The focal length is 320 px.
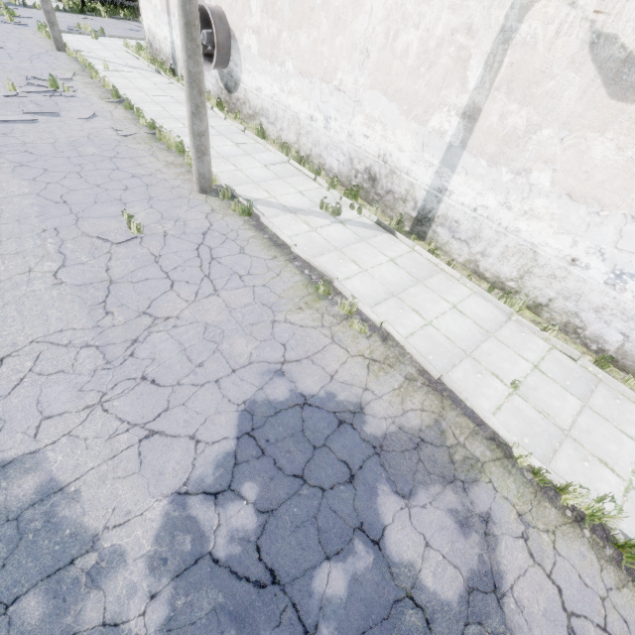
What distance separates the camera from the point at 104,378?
4766mm

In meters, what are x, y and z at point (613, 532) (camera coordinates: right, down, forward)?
(4.11, 2.98, 4.41)

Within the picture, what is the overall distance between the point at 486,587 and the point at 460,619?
1.64ft

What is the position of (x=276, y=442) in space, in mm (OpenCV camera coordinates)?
(-588, 1779, 4535)

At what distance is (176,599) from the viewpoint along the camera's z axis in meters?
3.26

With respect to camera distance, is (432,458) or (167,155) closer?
(432,458)

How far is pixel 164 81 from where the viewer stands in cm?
1611

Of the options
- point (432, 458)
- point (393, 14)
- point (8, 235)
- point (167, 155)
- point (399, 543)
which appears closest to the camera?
point (399, 543)

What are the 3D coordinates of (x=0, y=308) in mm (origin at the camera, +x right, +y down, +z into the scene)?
(-5300, -158, 5309)

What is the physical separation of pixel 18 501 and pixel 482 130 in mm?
10108

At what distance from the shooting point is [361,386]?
214 inches

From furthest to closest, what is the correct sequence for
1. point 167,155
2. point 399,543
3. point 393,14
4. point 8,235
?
point 167,155, point 393,14, point 8,235, point 399,543

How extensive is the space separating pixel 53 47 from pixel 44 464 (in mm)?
24020

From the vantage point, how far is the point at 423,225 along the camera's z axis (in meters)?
9.14

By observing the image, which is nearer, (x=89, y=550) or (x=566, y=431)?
(x=89, y=550)

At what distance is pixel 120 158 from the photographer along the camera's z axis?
31.9ft

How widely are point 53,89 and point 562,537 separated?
19.9m

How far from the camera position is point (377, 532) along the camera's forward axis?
397cm

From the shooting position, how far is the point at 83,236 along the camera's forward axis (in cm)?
691

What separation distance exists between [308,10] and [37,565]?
13458 millimetres

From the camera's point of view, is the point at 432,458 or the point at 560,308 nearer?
the point at 432,458

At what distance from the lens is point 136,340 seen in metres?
5.31

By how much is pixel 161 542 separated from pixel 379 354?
13.8ft
